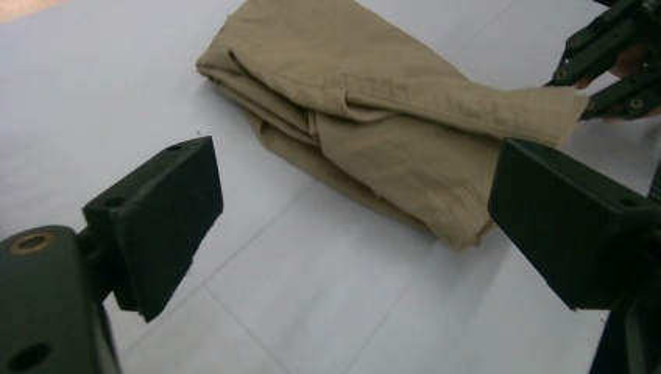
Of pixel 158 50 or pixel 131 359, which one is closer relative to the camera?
pixel 131 359

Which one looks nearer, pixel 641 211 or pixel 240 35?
pixel 641 211

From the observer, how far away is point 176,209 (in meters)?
0.08

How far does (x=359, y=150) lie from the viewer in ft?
0.66

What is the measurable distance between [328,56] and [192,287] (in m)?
0.18

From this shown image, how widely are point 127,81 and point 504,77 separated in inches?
13.35

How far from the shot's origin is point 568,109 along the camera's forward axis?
0.16 m

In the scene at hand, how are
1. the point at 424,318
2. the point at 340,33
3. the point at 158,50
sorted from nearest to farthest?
the point at 424,318, the point at 340,33, the point at 158,50

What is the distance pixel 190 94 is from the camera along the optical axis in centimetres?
27.3

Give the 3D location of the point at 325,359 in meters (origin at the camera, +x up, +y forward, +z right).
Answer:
(-0.093, 0.181, -0.002)

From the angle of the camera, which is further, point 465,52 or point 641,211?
point 465,52

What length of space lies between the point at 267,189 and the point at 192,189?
14.6 centimetres

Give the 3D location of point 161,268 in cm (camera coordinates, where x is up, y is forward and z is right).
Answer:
(-1.9, 7.6, -3.8)

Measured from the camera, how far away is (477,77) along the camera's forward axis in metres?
0.32

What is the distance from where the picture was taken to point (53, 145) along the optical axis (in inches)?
9.11

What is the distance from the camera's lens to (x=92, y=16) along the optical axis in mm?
311

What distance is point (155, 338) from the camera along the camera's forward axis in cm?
17.6

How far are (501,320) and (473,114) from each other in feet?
0.41

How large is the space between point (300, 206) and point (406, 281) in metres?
0.08

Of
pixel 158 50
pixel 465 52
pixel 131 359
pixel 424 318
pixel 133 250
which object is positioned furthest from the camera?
pixel 465 52

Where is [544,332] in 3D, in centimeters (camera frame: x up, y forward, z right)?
(-8.8, 20.2, 13.0)

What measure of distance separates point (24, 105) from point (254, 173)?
0.591 feet

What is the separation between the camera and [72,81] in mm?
265
